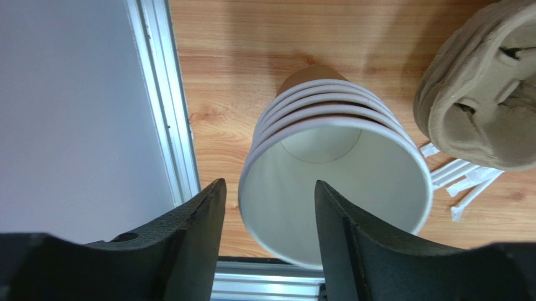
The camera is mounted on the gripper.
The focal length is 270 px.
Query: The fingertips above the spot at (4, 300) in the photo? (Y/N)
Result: Y.
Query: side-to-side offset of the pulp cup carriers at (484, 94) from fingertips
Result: 6.6 inches to the right.
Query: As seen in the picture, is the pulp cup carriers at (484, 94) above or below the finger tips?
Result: Above.
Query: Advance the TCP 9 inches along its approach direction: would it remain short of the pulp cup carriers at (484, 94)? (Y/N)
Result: N
